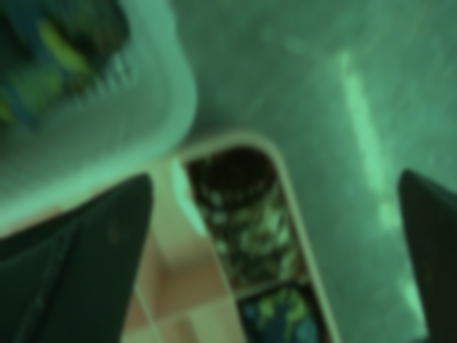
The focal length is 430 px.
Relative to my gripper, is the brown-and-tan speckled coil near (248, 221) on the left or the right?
The brown-and-tan speckled coil near (248, 221)? left.
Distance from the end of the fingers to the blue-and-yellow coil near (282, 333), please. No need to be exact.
Estimated at 21 cm.
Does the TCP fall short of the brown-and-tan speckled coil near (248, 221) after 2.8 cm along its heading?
Yes
